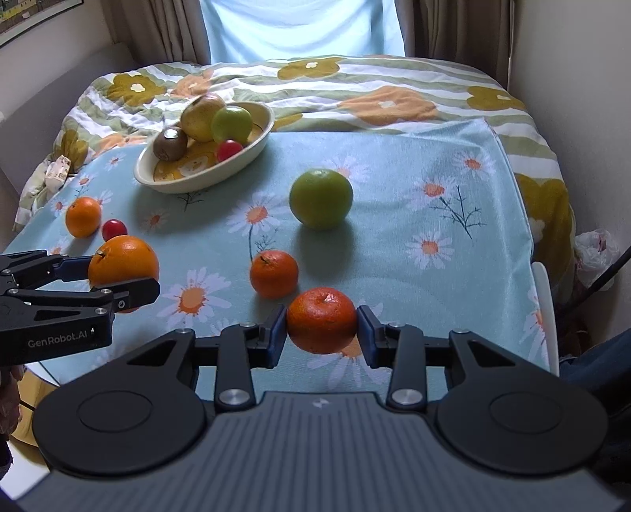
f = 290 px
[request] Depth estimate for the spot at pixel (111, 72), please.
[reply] Around 45.6 inches
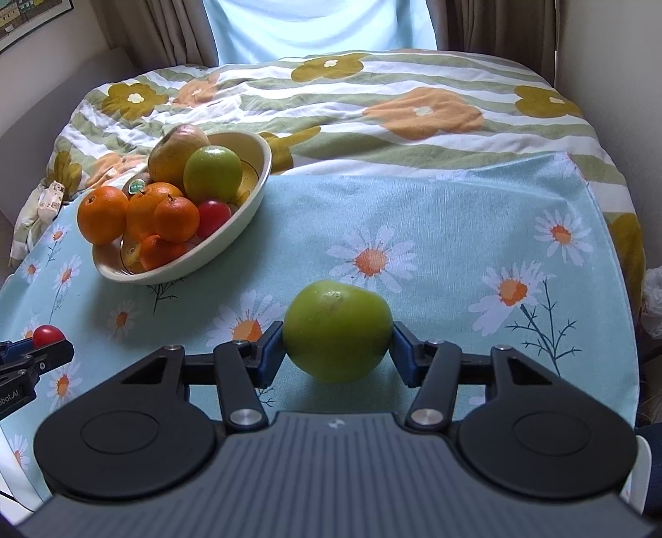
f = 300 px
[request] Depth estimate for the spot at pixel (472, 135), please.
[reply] Around 22.2 inches
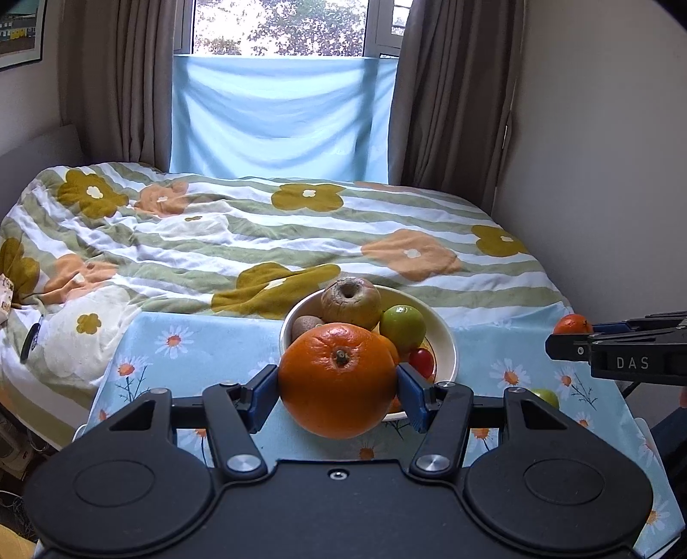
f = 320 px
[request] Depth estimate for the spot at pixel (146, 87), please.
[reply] Around 40.4 inches
